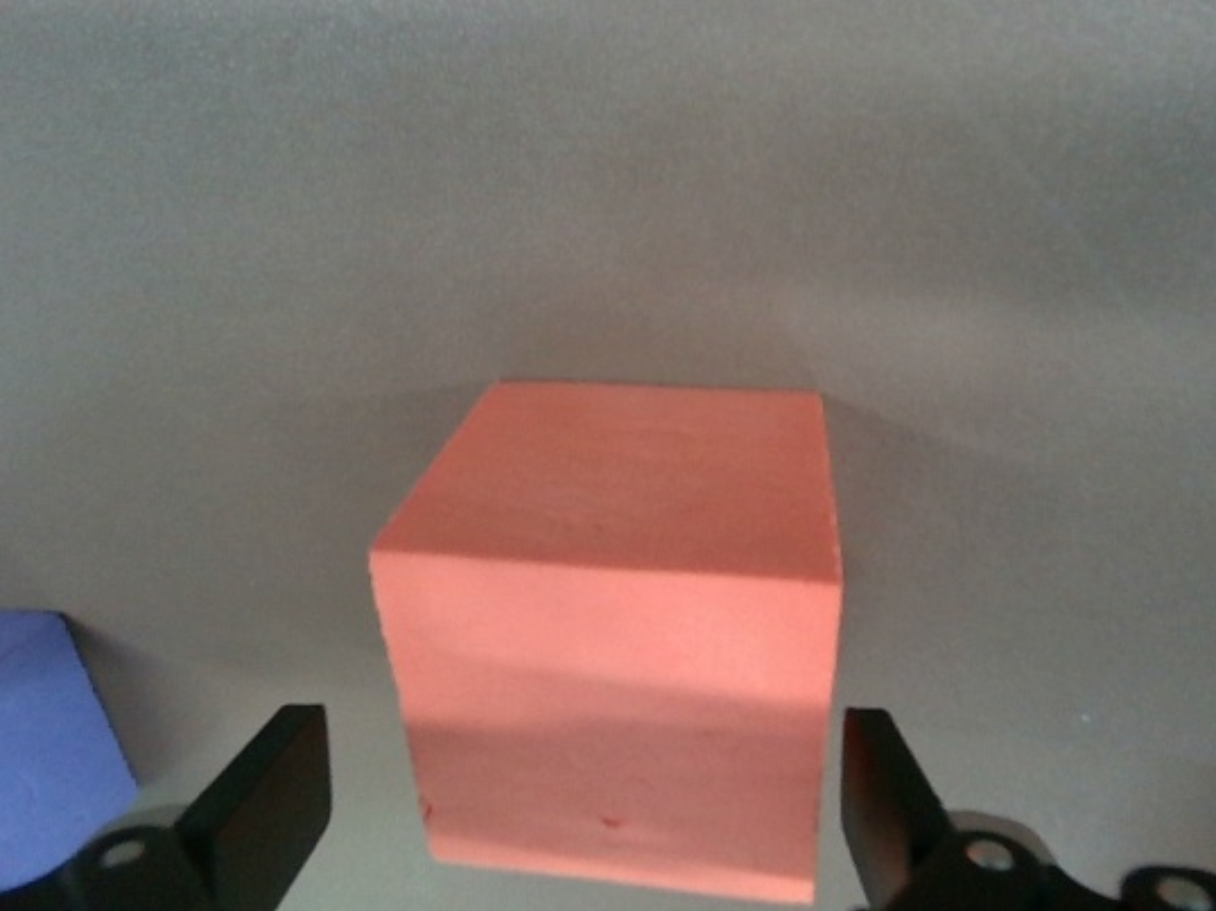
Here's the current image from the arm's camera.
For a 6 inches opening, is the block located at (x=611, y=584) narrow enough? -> Yes.
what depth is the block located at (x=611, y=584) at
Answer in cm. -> The camera is separated from the block located at (x=611, y=584) by 11.1 centimeters.
